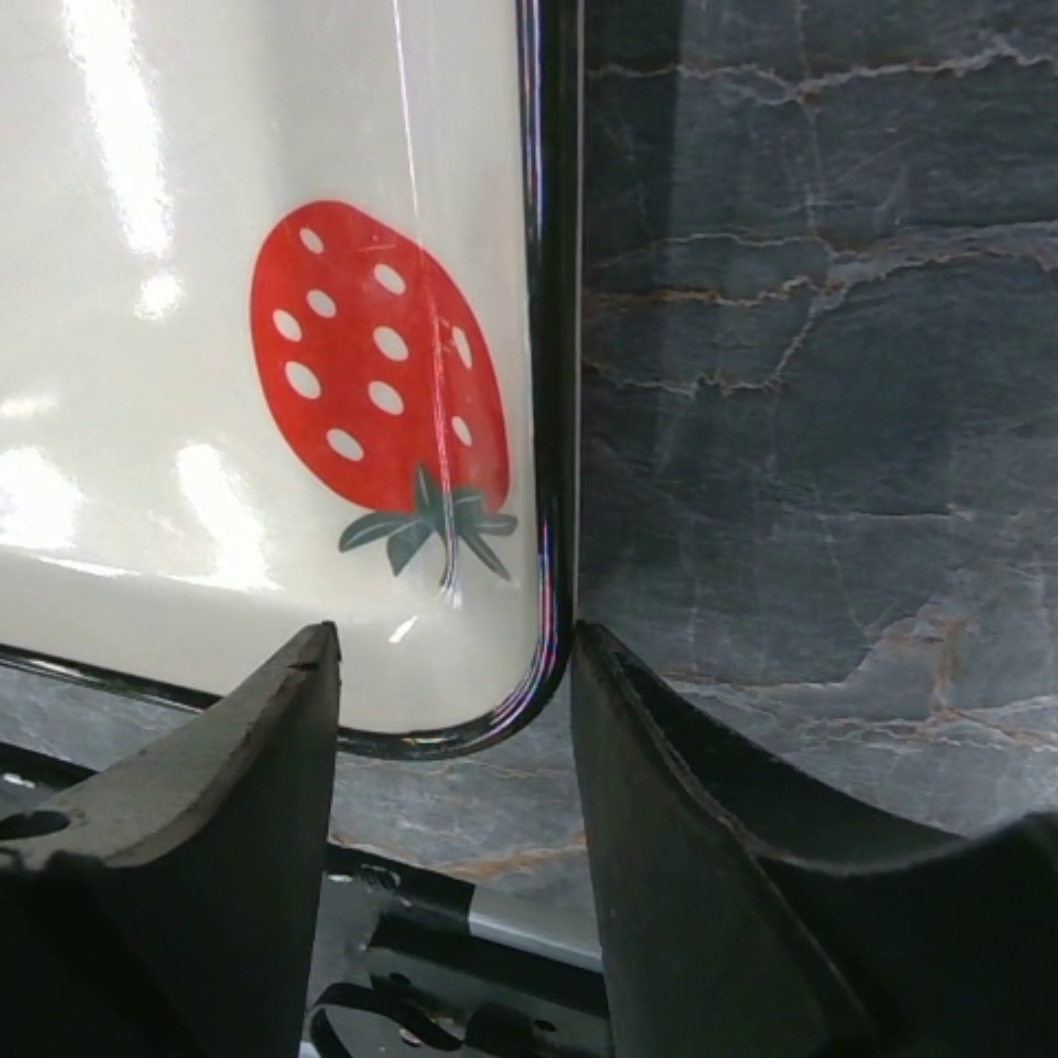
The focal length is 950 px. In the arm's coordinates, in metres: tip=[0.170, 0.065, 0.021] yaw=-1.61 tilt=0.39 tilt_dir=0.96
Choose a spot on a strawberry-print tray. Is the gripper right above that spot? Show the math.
Strawberry-print tray: at (56, 347)
Where the gripper would land: (474, 603)
Gap right in the picture ≈ -0.074 m
Gap up in the picture ≈ 0.032 m
Picture right, in the arm's axes = (cos(yaw), sin(yaw)) = (cos(-1.61), sin(-1.61)) = (-0.039, -0.999)
Picture up, in the arm's axes = (-sin(yaw), cos(yaw)) = (0.999, -0.039)
Move = gap right × picture right + gap up × picture up = -0.074 × (-0.039, -0.999) + 0.032 × (0.999, -0.039) = (0.035, 0.073) m
Goal = tip + move = (0.170, 0.065) + (0.035, 0.073) = (0.205, 0.138) m
Distance to move = √(0.035² + 0.073²) = 0.081 m
Lined up (within 0.02 m)? 0.081 ≥ 0.02, so no
